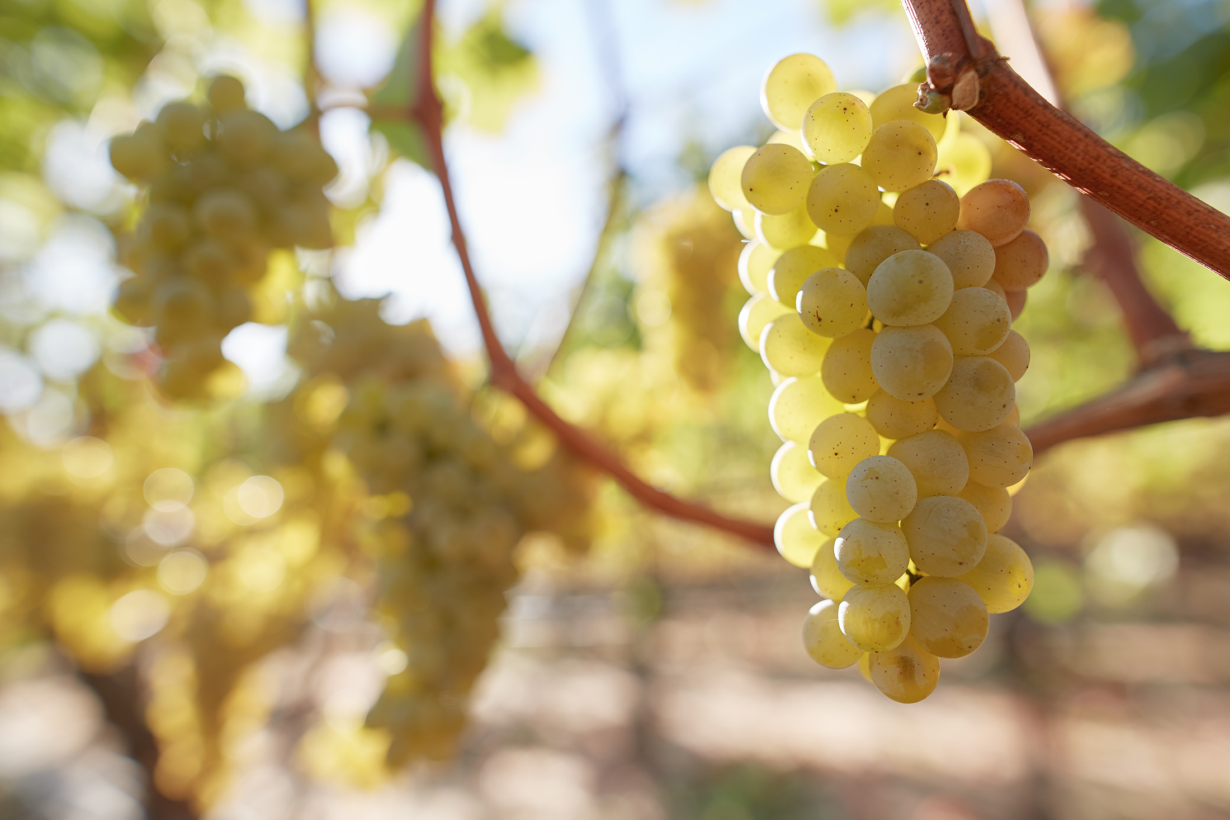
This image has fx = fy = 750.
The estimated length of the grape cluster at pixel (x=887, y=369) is 0.131 metres.
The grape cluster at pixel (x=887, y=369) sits 0.146 metres from the camera.
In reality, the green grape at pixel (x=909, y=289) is 0.017 metres wide.
